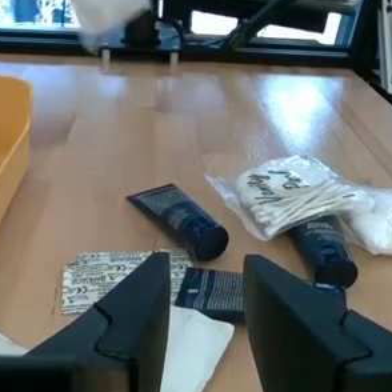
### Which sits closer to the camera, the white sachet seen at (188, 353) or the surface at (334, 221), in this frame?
Looks like the white sachet seen at (188, 353).

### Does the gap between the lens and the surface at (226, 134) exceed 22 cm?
yep

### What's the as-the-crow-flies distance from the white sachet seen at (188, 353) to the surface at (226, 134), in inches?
It comes to 11.6 in.

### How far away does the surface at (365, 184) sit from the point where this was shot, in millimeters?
Its depth is about 427 mm.

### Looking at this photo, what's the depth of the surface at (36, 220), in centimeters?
33.5 cm from the camera.

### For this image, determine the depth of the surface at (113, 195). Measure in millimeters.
It's 373 mm away.

